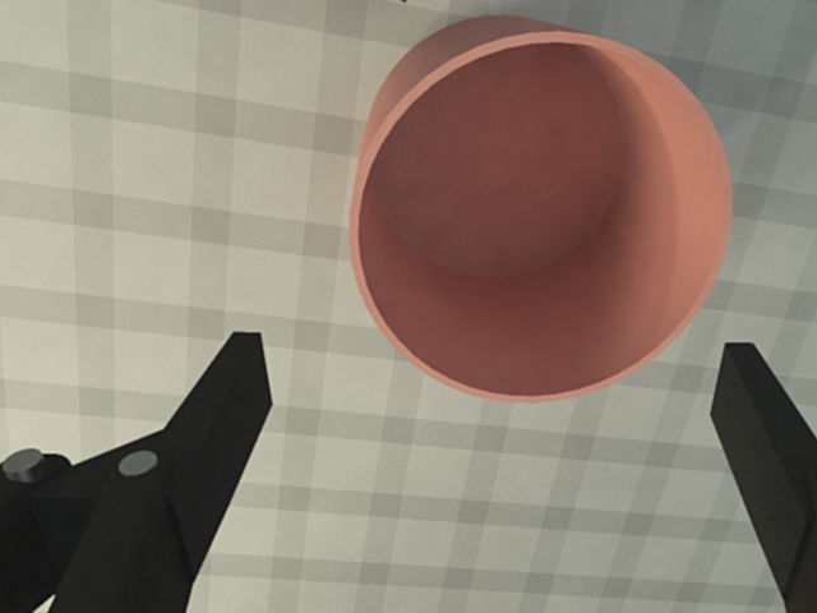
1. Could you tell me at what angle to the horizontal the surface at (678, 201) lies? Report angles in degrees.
89
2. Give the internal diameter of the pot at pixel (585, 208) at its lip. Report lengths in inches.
3.9
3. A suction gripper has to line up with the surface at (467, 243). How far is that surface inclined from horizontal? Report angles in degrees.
0
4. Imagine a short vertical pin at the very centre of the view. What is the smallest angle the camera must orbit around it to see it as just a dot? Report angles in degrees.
24
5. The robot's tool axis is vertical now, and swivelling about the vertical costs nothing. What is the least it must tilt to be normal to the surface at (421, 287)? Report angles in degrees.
89
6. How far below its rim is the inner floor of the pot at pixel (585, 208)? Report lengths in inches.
3.6
